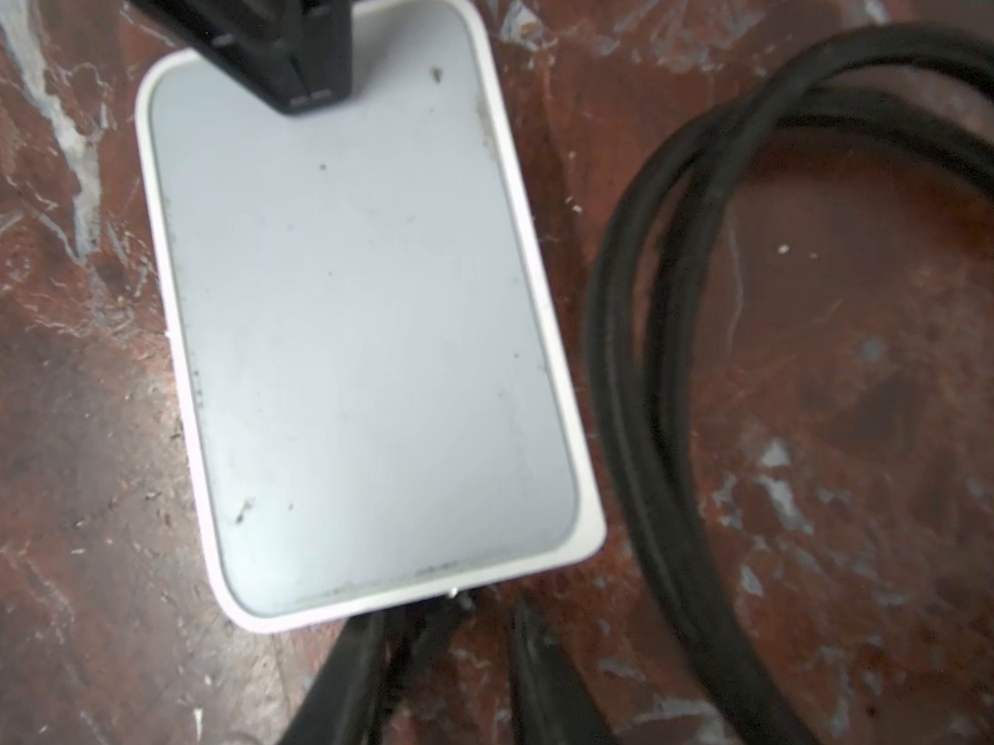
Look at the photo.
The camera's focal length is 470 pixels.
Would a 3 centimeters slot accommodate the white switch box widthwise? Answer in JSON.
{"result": false}
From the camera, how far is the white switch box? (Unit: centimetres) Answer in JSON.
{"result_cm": 8.6}
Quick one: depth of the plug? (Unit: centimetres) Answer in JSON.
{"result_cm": 9.6}
